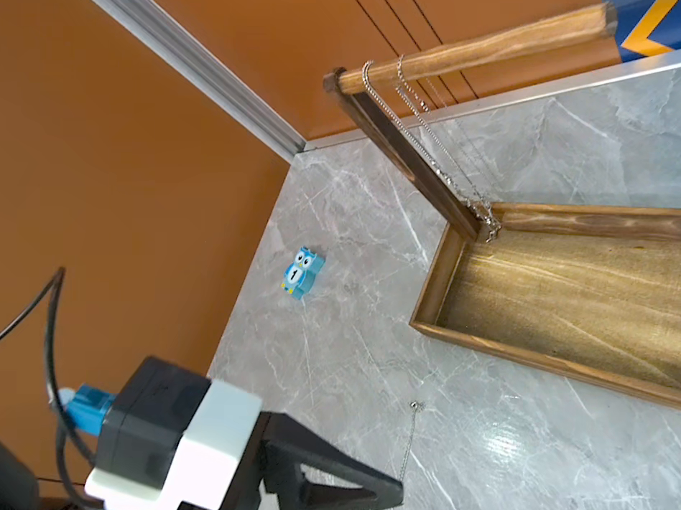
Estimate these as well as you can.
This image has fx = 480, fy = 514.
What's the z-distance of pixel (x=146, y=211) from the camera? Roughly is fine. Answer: roughly 826 mm
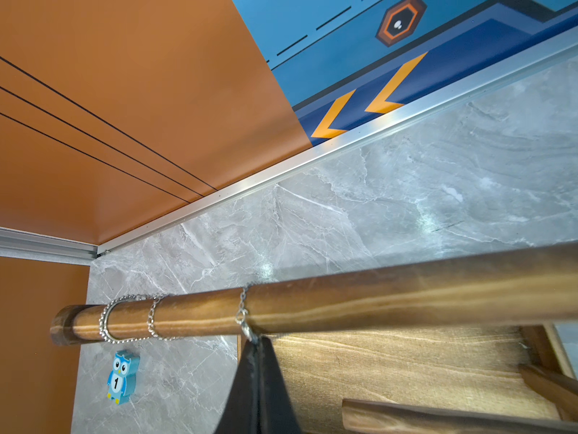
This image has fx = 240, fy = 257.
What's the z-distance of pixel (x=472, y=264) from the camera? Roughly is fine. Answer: roughly 79 mm
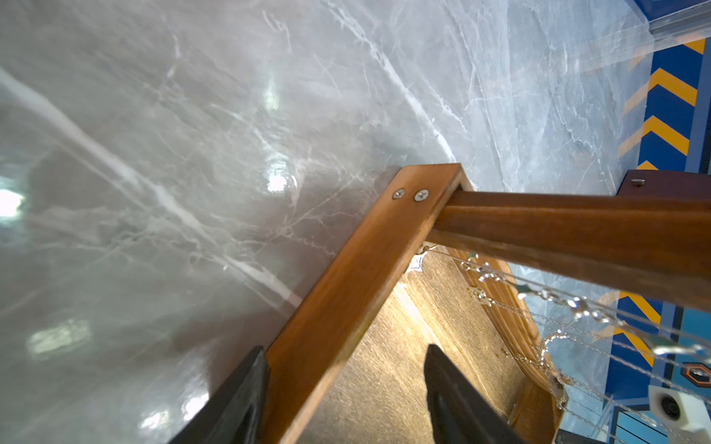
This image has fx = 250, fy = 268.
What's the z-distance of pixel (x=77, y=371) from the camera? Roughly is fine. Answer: roughly 81 mm
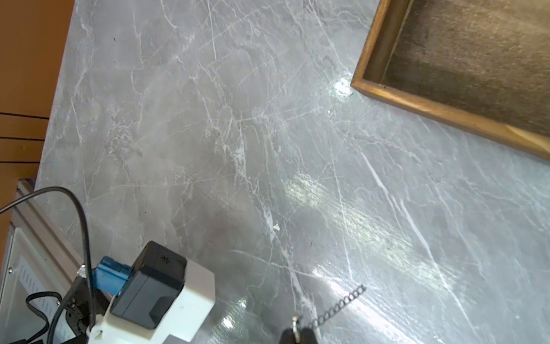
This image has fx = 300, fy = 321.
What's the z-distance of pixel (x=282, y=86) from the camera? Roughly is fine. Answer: roughly 253 mm
